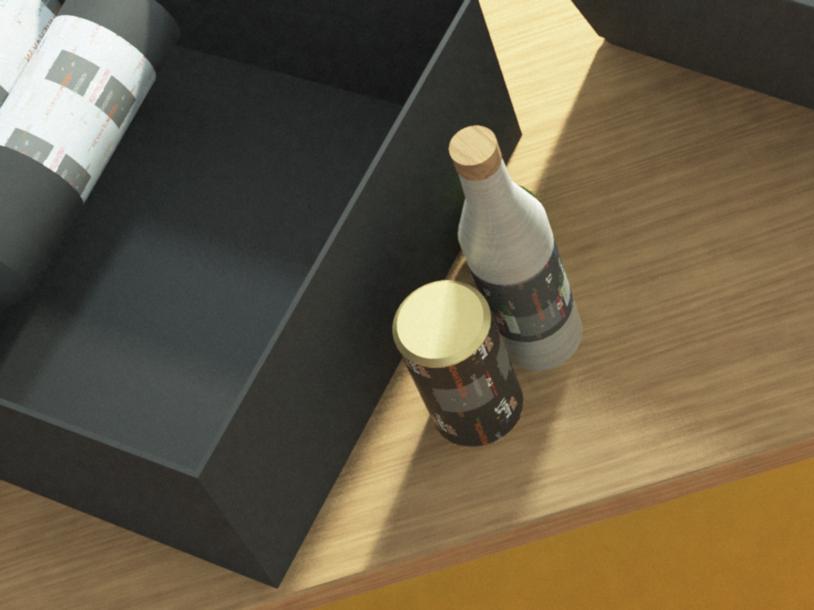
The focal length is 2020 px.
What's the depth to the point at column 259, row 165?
1.58 metres.
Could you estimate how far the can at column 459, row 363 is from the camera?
1.31 metres.
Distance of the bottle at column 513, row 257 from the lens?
1.31 metres.
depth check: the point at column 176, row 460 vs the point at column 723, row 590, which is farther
The point at column 723, row 590.
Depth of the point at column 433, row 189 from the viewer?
1.43 metres.
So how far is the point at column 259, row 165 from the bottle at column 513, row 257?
0.34 metres.
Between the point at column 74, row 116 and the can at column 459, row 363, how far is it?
0.37 metres.
